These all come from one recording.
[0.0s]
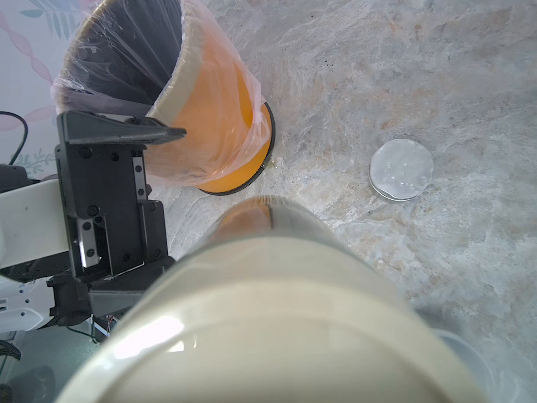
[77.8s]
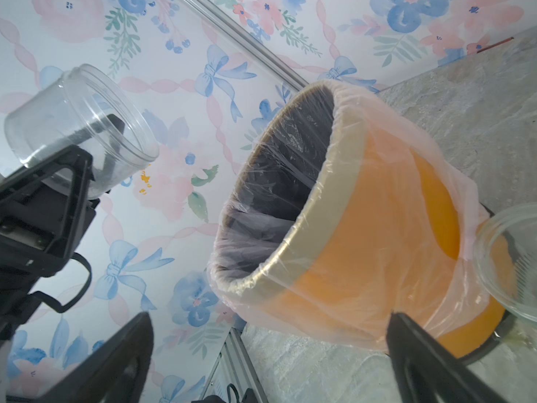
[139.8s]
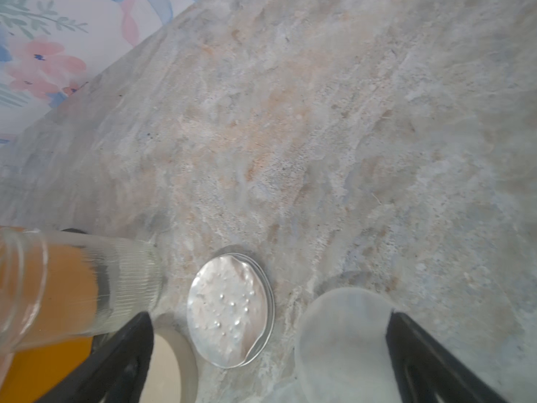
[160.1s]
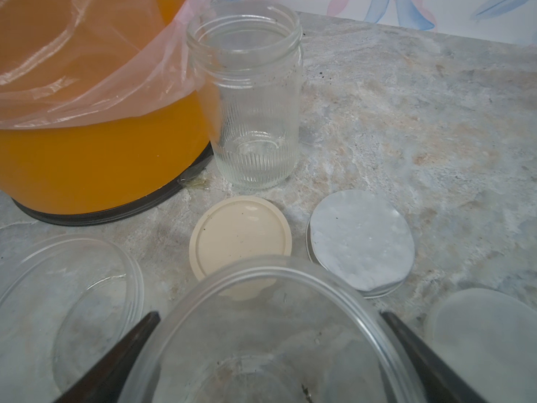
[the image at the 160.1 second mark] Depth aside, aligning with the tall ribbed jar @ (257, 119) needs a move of 0.015 metres left and 0.050 metres up.
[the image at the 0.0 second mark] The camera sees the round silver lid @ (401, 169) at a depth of 0.352 metres.
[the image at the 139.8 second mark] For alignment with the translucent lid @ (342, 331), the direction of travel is right.
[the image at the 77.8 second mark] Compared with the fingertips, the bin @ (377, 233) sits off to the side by 0.072 metres right.
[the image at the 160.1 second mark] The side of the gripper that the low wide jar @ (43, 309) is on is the left.
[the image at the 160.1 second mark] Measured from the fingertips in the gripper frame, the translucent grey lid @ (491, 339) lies 0.143 metres right, 0.070 metres down and 0.043 metres forward.
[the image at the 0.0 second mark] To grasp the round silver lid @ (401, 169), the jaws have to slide right.
